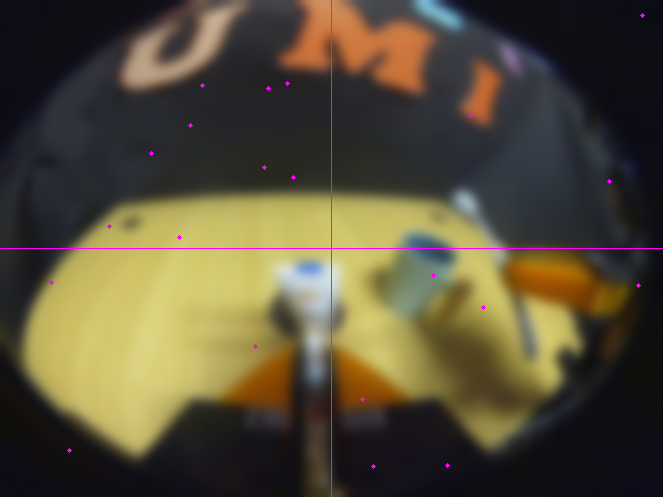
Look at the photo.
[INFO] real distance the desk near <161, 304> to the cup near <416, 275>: 34.0 centimeters.
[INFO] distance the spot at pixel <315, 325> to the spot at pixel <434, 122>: 71.7 centimeters.
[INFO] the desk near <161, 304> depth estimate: 23.0 centimeters.
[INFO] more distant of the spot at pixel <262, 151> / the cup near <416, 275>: The spot at pixel <262, 151>.
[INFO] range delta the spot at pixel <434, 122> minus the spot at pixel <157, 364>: 36.7 centimeters.
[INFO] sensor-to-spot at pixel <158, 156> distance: 38.9 centimeters.
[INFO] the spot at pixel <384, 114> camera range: 49.1 centimeters.
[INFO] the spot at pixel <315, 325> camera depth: 13.2 centimeters.
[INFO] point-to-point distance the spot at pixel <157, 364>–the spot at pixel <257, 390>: 19.4 centimeters.
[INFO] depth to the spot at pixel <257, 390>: 7.9 centimeters.
